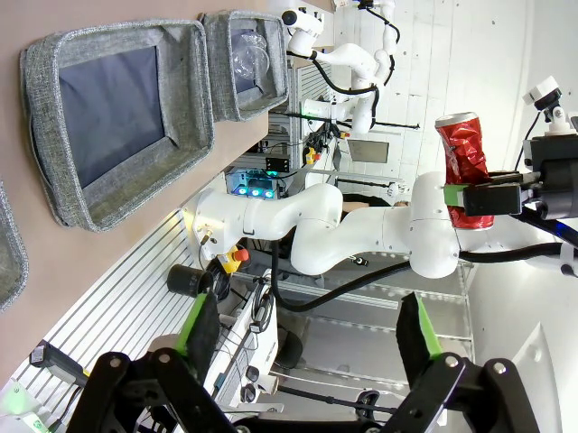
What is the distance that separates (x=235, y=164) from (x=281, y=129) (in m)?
0.43

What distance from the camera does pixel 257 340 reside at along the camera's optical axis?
4.042 feet

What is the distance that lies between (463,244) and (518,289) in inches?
98.94

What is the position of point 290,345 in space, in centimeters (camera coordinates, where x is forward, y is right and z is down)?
(308.7, -2.4, 124.3)

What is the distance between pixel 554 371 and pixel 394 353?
1.81 meters

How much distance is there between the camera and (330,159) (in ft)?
8.50

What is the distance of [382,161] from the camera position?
2.75 m

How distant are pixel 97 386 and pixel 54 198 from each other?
32.1cm

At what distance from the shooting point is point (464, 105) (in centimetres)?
284.2

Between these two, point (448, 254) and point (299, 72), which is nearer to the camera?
point (448, 254)

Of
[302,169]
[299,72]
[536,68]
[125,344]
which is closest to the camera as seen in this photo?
[125,344]

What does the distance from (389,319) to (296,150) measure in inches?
93.73

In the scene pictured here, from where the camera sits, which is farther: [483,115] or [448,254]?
[483,115]

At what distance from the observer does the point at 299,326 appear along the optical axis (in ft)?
11.44

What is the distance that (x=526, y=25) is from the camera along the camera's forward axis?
2152 mm

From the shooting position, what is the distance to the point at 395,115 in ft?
10.29

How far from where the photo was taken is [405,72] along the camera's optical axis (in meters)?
2.88

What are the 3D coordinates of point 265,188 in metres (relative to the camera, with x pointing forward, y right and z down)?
(2.657, -0.218, -0.258)

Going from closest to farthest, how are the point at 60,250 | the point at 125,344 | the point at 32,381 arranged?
1. the point at 60,250
2. the point at 32,381
3. the point at 125,344

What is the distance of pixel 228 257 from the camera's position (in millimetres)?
1024

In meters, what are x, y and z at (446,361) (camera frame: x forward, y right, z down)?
(0.091, 0.050, 0.045)

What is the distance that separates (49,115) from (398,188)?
313.6 cm
